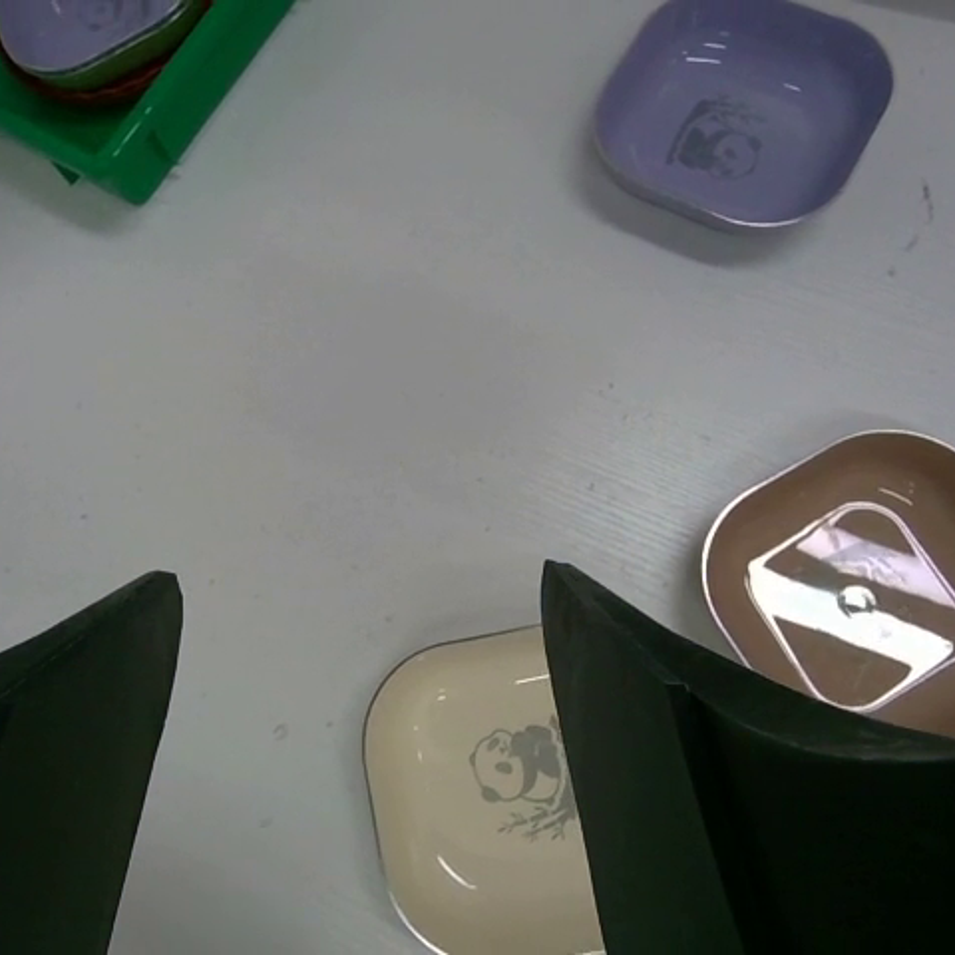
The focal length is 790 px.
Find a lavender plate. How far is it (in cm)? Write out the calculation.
Position in the image: (739, 110)
Edge pixels: (624, 60), (858, 155)
Span in pixels = √((858 − 624)² + (155 − 60)²) = 253 px
Real span ≈ 14.0 cm
Depth = focal length × real span ÷ span in pixels = 790 × 14.0 ÷ 253 = 43.7 cm
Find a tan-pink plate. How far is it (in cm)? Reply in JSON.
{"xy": [478, 834], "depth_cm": 38.8}
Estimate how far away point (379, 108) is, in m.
0.510
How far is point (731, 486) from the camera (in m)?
0.412
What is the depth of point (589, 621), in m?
0.114
